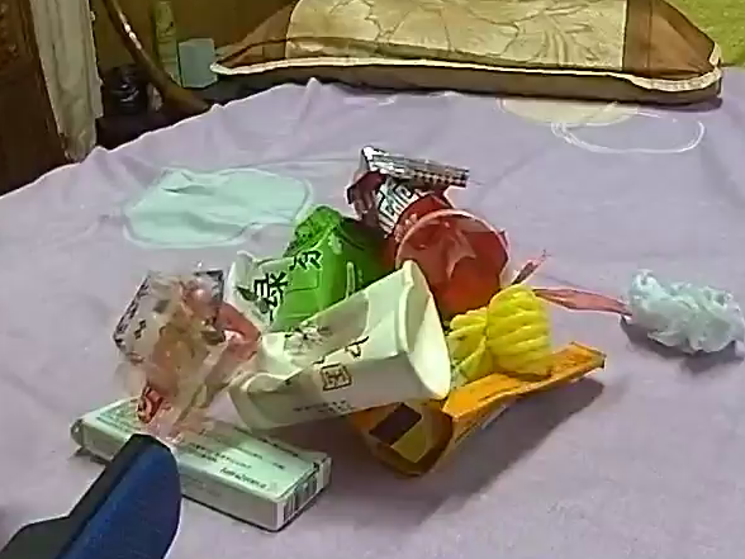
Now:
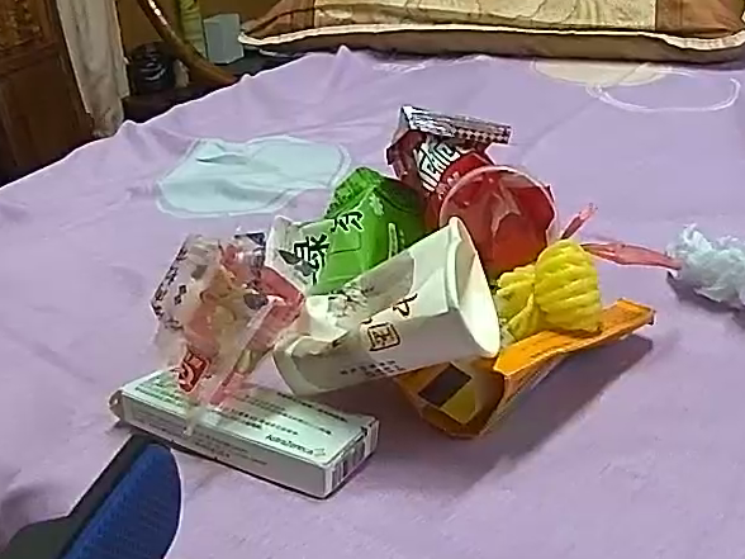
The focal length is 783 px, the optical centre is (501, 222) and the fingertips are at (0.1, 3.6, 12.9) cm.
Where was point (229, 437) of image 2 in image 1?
[186, 469]
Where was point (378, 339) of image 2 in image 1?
[330, 379]
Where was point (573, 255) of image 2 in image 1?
[525, 300]
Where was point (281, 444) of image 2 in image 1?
[235, 477]
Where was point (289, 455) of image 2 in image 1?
[242, 488]
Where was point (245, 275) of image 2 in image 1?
[204, 312]
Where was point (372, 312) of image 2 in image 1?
[325, 352]
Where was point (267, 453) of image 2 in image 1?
[222, 485]
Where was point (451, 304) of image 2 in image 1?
[401, 348]
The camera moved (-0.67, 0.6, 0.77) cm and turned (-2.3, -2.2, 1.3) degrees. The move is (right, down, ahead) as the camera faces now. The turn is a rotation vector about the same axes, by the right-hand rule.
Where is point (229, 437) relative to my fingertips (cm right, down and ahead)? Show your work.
Match in image 1: (186, 469)
Lens distortion: too large to triangulate
Depth by eye ≈ 28.4 cm
Right of the camera ≈ -10.6 cm
Down from the camera ≈ 8.4 cm
Offset = (right, down, depth) - fingertips = (-10.6, 8.4, 28.4) - (0.1, 3.6, 12.9) = (-10.7, 4.8, 15.5) cm
Between the fingers? no
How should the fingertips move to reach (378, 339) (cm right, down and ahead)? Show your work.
Match in image 1: (330, 379)
Lens distortion: too large to triangulate
Depth by eye ≈ 28.5 cm
Right of the camera = (x - centre x) · depth / focal length = (378 - 501) · 28.5 / 783 = -4.5 cm
Down from the camera = (y - centre y) · depth / focal length = (339 - 222) · 28.5 / 783 = 4.3 cm
Offset = (right, down, depth) - fingertips = (-4.5, 4.3, 28.5) - (0.1, 3.6, 12.9) = (-4.6, 0.7, 15.6) cm
Between the fingers? no
